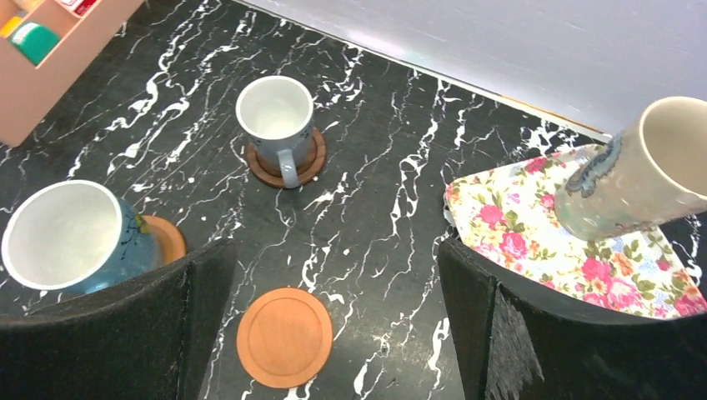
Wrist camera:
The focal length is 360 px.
The blue cup @ (79, 243) is the target. Which way does the dark wood coaster @ (266, 172) have to move in the image to reach it, right or left?
Answer: left
For moving the blue cup @ (79, 243) to the dark wood coaster @ (266, 172), state the direction in the image: up or down.
Answer: up
